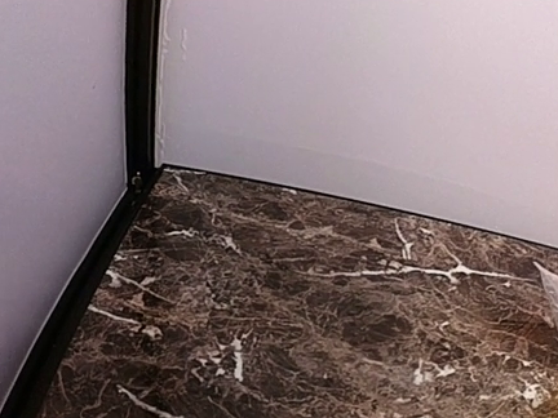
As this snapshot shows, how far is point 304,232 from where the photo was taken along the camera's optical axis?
0.46 meters

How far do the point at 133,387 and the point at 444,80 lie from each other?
436 millimetres

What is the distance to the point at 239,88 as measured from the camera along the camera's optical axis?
0.50 metres

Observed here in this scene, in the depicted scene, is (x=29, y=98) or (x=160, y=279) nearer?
(x=29, y=98)

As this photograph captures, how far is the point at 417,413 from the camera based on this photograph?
0.30 metres

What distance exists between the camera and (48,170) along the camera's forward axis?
1.090 ft

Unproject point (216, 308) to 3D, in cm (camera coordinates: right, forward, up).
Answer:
(-5.2, 36.0, -8.3)

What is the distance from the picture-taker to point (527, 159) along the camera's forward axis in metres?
0.50

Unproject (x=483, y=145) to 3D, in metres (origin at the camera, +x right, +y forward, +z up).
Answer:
(0.249, 0.499, 0.082)

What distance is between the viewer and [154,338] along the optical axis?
323mm

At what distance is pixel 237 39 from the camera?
0.46 m

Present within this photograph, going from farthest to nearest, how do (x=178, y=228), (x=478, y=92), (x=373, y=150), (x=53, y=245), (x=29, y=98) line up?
(x=373, y=150) → (x=478, y=92) → (x=178, y=228) → (x=53, y=245) → (x=29, y=98)

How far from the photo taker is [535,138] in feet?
1.59

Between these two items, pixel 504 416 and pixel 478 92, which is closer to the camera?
pixel 504 416

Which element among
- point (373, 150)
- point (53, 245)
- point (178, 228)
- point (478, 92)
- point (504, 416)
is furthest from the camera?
point (373, 150)

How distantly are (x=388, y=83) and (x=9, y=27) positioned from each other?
14.95 inches

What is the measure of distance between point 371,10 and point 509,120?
20.9cm

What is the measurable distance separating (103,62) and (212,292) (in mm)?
252

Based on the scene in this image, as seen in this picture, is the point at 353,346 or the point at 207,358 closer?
the point at 207,358

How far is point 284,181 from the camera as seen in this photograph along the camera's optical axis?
0.56m

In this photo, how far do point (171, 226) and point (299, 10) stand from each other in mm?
262

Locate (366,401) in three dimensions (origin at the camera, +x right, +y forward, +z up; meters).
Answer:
(0.066, 0.307, -0.144)

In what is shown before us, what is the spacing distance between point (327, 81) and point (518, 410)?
38.6 centimetres
